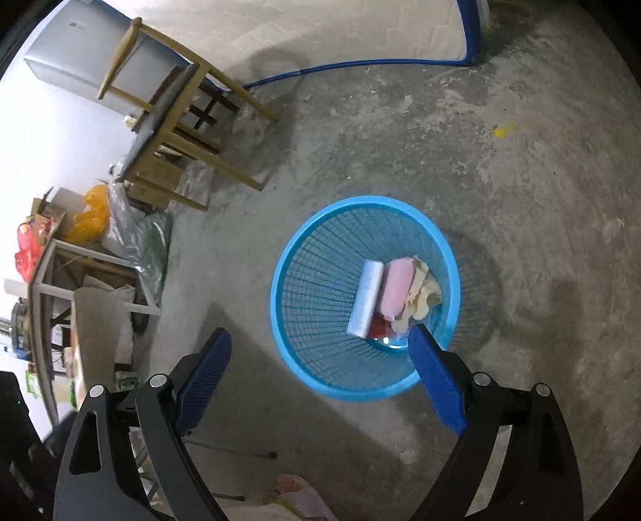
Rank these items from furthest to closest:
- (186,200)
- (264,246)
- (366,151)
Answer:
(186,200), (264,246), (366,151)

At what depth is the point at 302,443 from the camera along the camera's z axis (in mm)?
486

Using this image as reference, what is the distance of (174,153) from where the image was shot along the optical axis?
126.2 centimetres

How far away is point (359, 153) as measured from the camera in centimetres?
58.1

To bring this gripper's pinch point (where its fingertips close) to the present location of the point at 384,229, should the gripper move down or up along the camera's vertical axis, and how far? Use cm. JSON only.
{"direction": "up", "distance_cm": 8.6}

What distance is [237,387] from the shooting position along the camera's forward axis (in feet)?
2.099

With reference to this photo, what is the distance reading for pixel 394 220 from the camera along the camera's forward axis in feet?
0.982

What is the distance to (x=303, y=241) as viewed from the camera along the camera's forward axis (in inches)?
13.67

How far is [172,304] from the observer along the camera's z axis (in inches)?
38.51

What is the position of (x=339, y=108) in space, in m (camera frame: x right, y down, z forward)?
(0.066, -0.490, 0.663)

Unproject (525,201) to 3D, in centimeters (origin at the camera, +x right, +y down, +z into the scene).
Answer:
(39.7, -12.0, 33.6)

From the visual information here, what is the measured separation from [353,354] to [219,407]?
58.1 centimetres

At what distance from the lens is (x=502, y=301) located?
33.8 centimetres

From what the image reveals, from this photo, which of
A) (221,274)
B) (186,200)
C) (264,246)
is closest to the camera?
(264,246)

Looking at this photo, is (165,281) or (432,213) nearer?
(432,213)

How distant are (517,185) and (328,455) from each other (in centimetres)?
70.7

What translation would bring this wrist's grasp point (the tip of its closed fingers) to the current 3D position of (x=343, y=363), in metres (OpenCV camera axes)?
(0.036, 0.110, 0.215)

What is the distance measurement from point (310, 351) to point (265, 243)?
426 mm

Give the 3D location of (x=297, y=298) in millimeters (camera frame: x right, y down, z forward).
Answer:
(-31, 51, 370)

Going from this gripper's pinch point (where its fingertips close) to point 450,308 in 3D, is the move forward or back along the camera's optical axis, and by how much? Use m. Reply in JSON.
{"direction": "forward", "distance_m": 0.078}

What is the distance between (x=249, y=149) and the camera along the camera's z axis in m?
0.876

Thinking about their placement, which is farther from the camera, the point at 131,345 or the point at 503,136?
the point at 131,345

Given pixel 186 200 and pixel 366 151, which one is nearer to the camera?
pixel 366 151

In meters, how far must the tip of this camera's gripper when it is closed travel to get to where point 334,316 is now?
0.305

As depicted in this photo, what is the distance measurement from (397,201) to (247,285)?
544 mm

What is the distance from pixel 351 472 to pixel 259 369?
1.192 feet

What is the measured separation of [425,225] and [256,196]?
2.110ft
